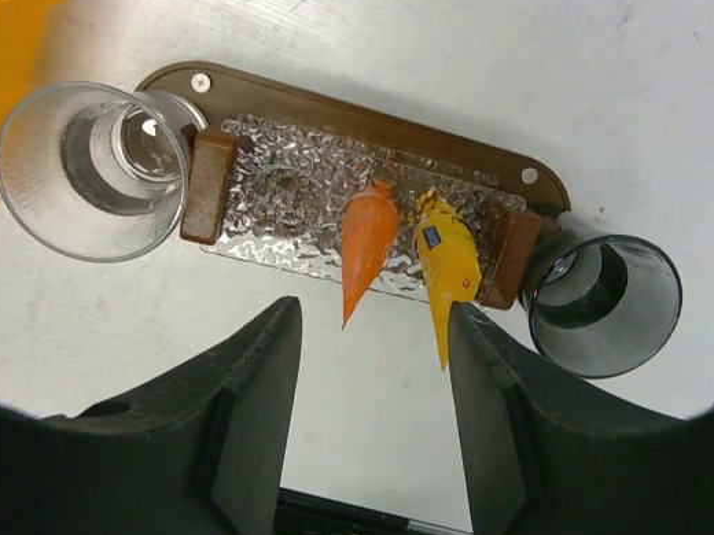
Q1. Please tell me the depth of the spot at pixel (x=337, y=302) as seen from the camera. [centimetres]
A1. The camera is 42.0cm from the spot at pixel (x=337, y=302).

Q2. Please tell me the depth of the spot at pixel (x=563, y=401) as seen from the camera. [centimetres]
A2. The camera is 7.7cm from the spot at pixel (x=563, y=401).

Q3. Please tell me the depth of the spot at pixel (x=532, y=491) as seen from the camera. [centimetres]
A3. The camera is 7.0cm from the spot at pixel (x=532, y=491).

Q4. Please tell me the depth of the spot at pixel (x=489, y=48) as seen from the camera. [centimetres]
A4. The camera is 35.6cm from the spot at pixel (x=489, y=48).

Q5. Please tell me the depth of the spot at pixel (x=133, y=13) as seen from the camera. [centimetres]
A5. The camera is 34.3cm from the spot at pixel (x=133, y=13).

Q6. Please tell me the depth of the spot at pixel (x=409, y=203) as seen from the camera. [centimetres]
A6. The camera is 29.7cm from the spot at pixel (x=409, y=203).

